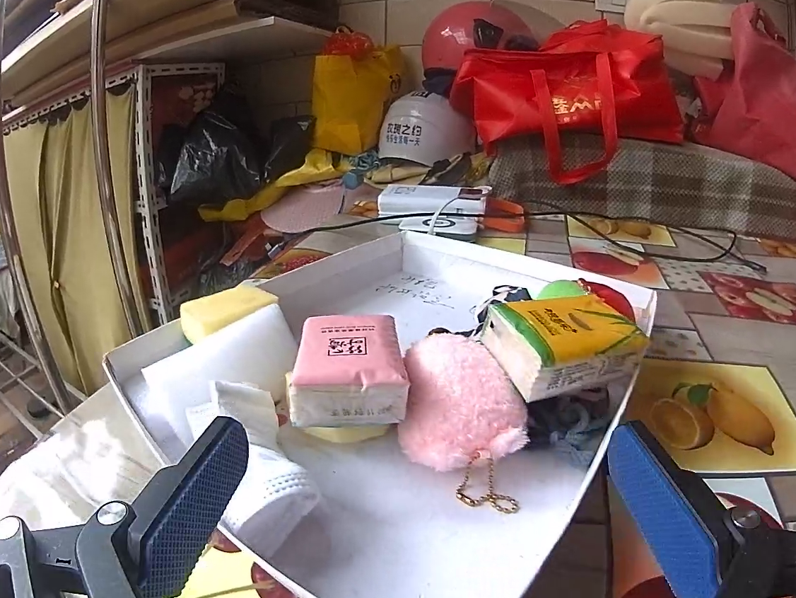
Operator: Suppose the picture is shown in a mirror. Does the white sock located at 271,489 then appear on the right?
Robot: yes
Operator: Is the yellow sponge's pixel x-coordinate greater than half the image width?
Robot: no
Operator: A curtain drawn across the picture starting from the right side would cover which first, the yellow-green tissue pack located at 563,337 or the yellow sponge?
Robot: the yellow-green tissue pack
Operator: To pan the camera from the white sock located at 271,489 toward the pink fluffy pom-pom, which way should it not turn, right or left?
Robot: left
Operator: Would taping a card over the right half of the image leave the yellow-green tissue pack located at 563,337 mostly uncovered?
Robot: no
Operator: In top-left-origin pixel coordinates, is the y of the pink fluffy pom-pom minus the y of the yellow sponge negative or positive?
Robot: positive
